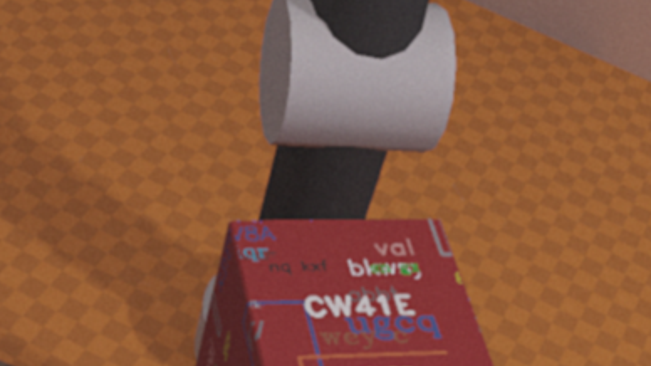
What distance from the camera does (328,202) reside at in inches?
21.79

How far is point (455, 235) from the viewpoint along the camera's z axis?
73.7 cm

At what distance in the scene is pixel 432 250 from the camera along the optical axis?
45.0cm

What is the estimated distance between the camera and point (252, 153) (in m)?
0.750

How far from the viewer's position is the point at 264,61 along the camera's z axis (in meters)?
0.549

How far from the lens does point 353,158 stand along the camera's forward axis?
1.766 ft

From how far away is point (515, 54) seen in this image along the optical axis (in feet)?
2.833

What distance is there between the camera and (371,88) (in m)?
0.511
